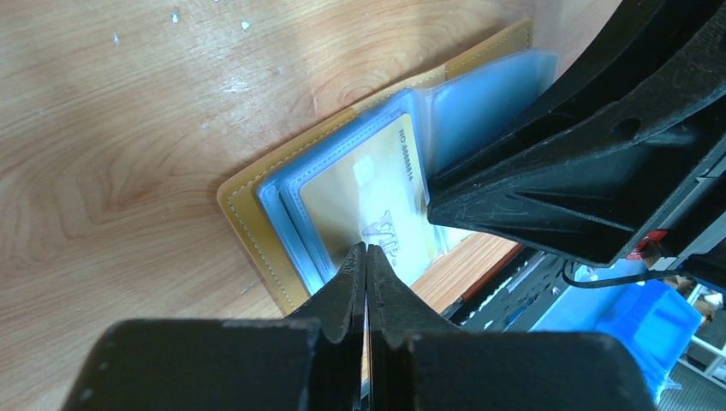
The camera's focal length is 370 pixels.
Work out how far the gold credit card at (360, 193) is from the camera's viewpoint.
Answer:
Maybe 145 millimetres.
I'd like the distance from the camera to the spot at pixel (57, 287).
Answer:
It's about 101 millimetres away.
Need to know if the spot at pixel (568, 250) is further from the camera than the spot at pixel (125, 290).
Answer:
yes
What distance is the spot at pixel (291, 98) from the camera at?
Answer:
About 122 millimetres from the camera.
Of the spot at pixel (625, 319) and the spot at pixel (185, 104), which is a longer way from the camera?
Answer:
The spot at pixel (625, 319) is more distant.
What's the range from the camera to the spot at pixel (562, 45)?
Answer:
I'd say 212 millimetres.
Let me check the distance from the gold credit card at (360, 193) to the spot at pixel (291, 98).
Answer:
Estimated: 44 millimetres.
